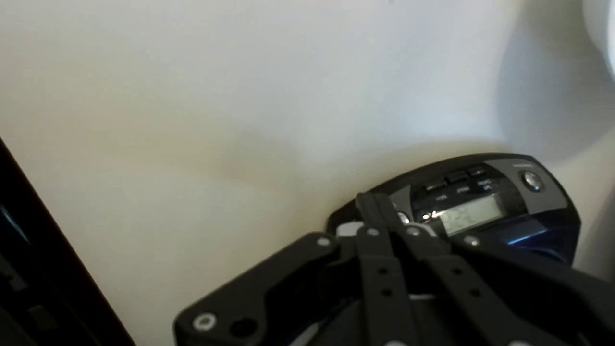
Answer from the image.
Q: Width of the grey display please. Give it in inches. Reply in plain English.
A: Approximately 0.5 inches.
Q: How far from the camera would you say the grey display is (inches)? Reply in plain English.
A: Close to 7.1 inches.
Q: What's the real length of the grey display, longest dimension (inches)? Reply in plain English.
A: close to 1.2 inches
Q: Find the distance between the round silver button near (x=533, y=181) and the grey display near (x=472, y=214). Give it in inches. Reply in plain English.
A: About 1.7 inches, straight-line.
